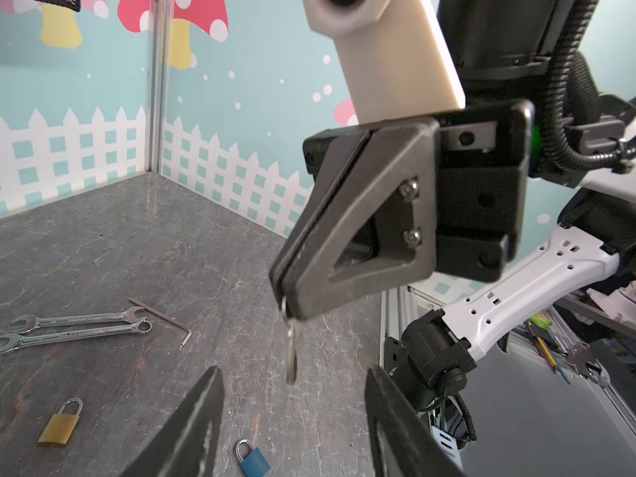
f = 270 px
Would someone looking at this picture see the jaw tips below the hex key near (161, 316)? Yes
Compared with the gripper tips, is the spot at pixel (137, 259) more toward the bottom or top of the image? Top
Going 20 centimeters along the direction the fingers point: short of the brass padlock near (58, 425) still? No
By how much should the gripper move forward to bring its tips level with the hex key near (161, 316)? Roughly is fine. 26 centimeters
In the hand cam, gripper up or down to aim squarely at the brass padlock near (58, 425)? Down
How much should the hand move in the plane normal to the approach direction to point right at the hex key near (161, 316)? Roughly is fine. 20 centimeters to the left, then 21 centimeters down
